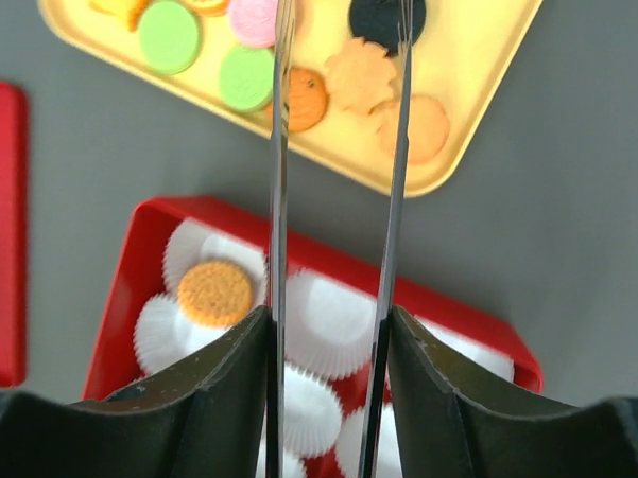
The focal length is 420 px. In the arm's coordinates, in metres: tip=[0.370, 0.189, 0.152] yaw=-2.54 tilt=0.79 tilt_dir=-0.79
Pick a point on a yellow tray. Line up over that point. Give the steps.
Yellow tray: pixel (465, 48)
Spot straight below the gripper: (357, 278)
Offset right in the picture ≈ 0.059 m
Offset up in the picture ≈ 0.137 m
Picture right, in the arm's axes = (cos(yaw), sin(yaw)) = (cos(-2.54), sin(-2.54)) = (-0.824, -0.566)
Picture up, in the arm's axes = (-sin(yaw), cos(yaw)) = (0.566, -0.824)
Move = offset right × picture right + offset up × picture up = 0.059 × (-0.824, -0.566) + 0.137 × (0.566, -0.824) = (0.029, -0.146) m
Target = tip + move = (0.370, 0.189) + (0.029, -0.146) = (0.399, 0.043) m
Length of the move = √(0.029² + (-0.146)²) = 0.149 m
Already lined up (within 0.02 m)? 0.149 ≥ 0.02, so no
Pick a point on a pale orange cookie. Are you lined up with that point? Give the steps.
Pale orange cookie: pixel (216, 290)
Spot straight below the gripper: (357, 278)
Offset right in the picture ≈ -0.097 m
Offset up in the picture ≈ -0.016 m
Picture right, in the arm's axes = (cos(yaw), sin(yaw)) = (cos(-2.54), sin(-2.54)) = (-0.824, -0.566)
Picture up, in the arm's axes = (-sin(yaw), cos(yaw)) = (0.566, -0.824)
Move = offset right × picture right + offset up × picture up = -0.097 × (-0.824, -0.566) + (-0.016) × (0.566, -0.824) = (0.071, 0.068) m
Target = tip + move = (0.370, 0.189) + (0.071, 0.068) = (0.441, 0.257) m
Length of the move = √(0.071² + 0.068²) = 0.098 m
Lined up (within 0.02 m)? 0.098 ≥ 0.02, so no
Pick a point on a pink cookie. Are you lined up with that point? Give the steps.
Pink cookie: pixel (251, 16)
Spot straight below the gripper: (357, 278)
Offset right in the picture ≈ -0.072 m
Offset up in the picture ≈ 0.157 m
Picture right, in the arm's axes = (cos(yaw), sin(yaw)) = (cos(-2.54), sin(-2.54)) = (-0.824, -0.566)
Picture up, in the arm's axes = (-sin(yaw), cos(yaw)) = (0.566, -0.824)
Move = offset right × picture right + offset up × picture up = -0.072 × (-0.824, -0.566) + 0.157 × (0.566, -0.824) = (0.148, -0.089) m
Target = tip + move = (0.370, 0.189) + (0.148, -0.089) = (0.518, 0.100) m
Length of the move = √(0.148² + (-0.089)²) = 0.173 m
Lined up (within 0.02 m)? 0.173 ≥ 0.02, so no
